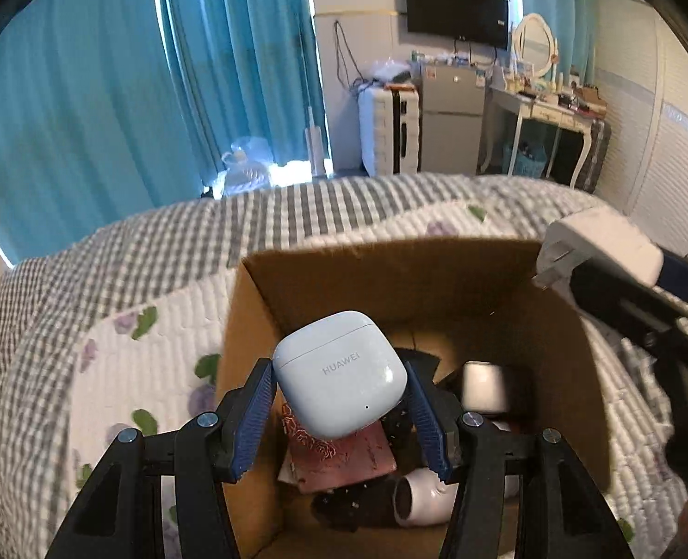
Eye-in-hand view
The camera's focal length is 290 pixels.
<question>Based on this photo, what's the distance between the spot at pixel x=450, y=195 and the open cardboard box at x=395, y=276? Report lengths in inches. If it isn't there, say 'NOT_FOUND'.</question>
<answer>around 8.6 in</answer>
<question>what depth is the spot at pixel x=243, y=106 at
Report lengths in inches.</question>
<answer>around 61.5 in</answer>
